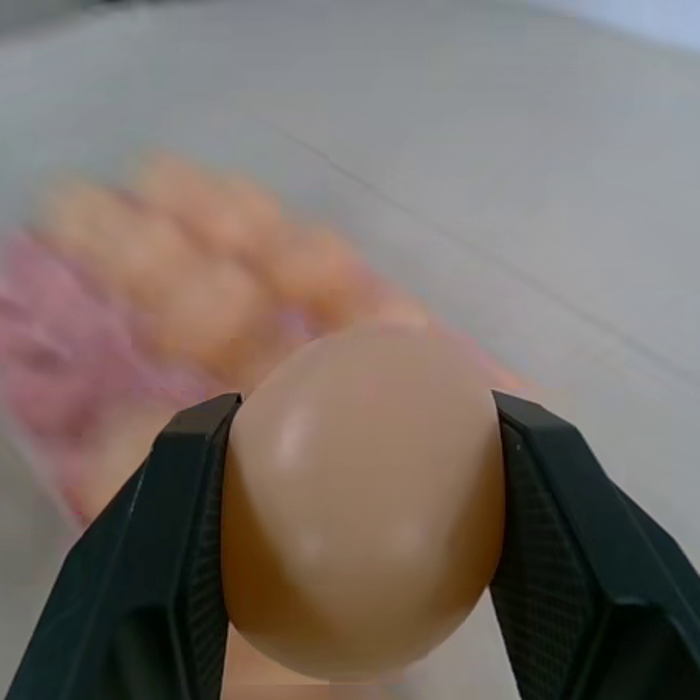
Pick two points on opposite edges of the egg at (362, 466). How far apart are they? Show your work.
Actual size ≈ 4.7 cm
Edges: (362, 325), (362, 679)
Size in pixels = 679 − 325 = 354 px
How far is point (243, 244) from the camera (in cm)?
23.3
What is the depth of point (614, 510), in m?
0.064
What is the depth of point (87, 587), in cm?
6.0
